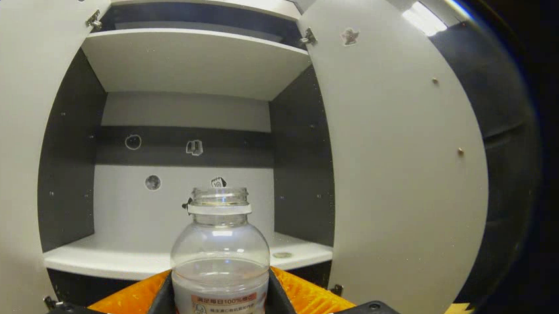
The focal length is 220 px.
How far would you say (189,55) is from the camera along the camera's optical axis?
36.7 cm

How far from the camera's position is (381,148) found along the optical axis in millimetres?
276

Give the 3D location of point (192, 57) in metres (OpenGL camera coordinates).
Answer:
(-0.165, 0.243, -0.377)

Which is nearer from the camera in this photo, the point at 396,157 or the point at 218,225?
the point at 218,225

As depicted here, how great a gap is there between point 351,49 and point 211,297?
15.96 inches

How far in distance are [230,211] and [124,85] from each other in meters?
0.527

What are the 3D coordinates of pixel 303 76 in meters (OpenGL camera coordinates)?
(0.066, 0.213, -0.467)

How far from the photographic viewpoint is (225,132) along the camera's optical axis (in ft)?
1.829

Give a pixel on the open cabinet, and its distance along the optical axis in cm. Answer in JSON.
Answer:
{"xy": [153, 222], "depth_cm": 42.8}

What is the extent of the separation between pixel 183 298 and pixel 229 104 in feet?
1.849

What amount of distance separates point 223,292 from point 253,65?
1.562 feet

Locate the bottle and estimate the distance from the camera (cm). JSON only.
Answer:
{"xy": [220, 286], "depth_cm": 8.6}

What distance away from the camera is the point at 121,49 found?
282mm

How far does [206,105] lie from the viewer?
544 millimetres

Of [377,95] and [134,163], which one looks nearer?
[377,95]

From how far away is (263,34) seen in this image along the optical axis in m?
0.498

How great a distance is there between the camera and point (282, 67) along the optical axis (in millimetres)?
459

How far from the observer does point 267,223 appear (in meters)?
0.569

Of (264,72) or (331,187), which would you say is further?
(264,72)
